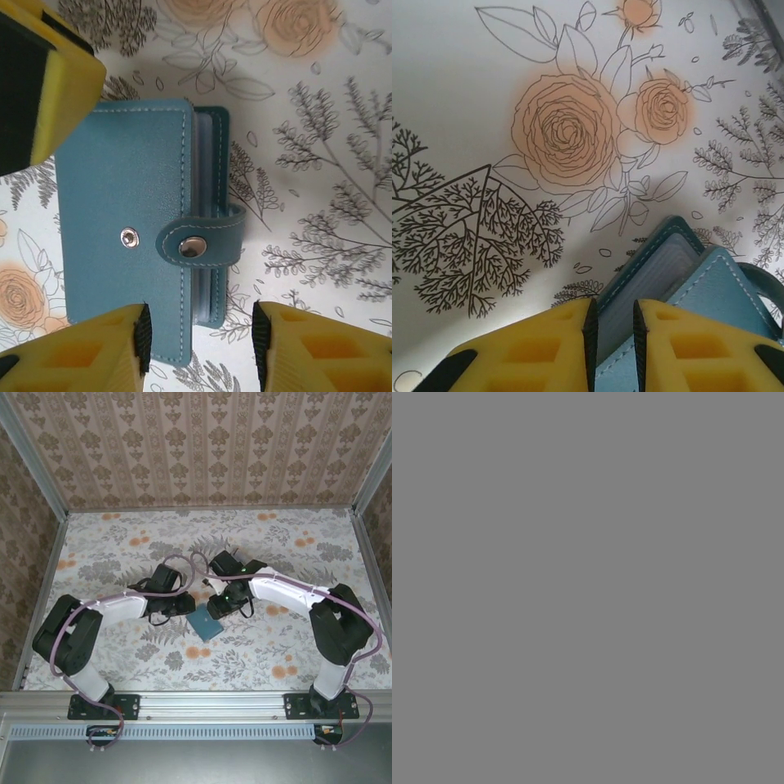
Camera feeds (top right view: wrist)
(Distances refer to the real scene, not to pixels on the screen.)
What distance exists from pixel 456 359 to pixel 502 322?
0.156 ft

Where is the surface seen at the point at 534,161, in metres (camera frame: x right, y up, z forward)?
(-0.018, 0.011, 0.107)

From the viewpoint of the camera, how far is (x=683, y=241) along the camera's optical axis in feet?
0.408

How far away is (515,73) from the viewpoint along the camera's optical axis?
0.102 metres

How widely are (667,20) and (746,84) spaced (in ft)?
0.172

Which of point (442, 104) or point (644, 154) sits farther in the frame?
point (644, 154)

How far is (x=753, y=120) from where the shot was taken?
0.151 m

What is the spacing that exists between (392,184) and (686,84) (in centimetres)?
11.2

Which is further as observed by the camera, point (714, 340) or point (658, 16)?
point (658, 16)

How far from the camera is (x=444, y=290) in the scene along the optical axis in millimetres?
99

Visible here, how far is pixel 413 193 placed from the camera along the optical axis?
9.3cm

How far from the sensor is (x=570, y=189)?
113 mm

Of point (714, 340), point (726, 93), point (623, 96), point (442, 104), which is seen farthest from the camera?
point (726, 93)

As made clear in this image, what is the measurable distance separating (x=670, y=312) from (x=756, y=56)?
0.439 ft

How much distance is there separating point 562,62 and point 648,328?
86 mm

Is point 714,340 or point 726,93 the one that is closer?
point 714,340

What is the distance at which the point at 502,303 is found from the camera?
4.19 inches

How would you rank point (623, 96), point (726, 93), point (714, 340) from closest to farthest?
1. point (714, 340)
2. point (623, 96)
3. point (726, 93)

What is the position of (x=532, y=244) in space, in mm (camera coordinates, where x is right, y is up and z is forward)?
(-18, -16, 109)

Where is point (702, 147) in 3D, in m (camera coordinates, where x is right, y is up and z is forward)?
(0.051, 0.021, 0.138)

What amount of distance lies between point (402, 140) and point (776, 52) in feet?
0.551

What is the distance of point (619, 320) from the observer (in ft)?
0.373

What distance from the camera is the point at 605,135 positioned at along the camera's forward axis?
11.7 centimetres
